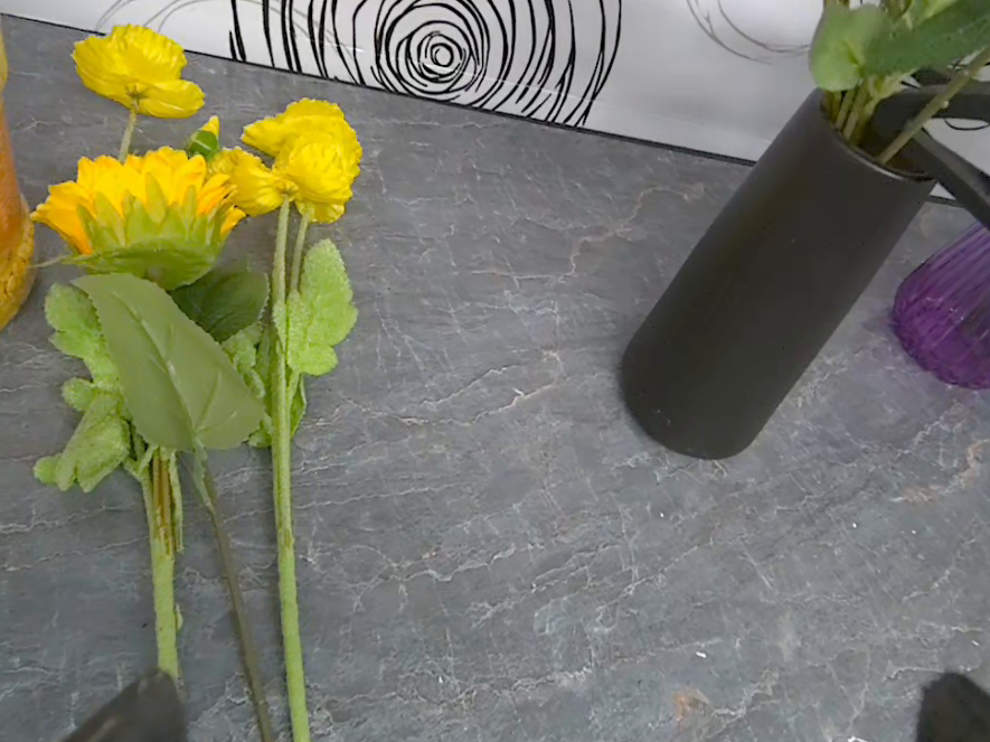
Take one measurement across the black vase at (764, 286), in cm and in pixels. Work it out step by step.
Physical size ≈ 8.2 cm
Endpoints: (700, 239), (830, 334)
Size in pixels = √((830 − 700)² + (334 − 239)²) = 161 px
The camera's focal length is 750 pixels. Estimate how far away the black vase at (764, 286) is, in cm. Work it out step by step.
Depth = focal length × physical size ÷ size in pixels = 750 × 8.2 ÷ 161 = 38.2 cm
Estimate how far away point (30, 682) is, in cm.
28.7
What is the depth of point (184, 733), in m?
0.094
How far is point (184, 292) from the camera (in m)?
0.384
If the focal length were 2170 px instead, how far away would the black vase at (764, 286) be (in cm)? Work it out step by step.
Depth = focal length × physical size ÷ size in pixels = 2170 × 8.2 ÷ 161 = 110.5 cm
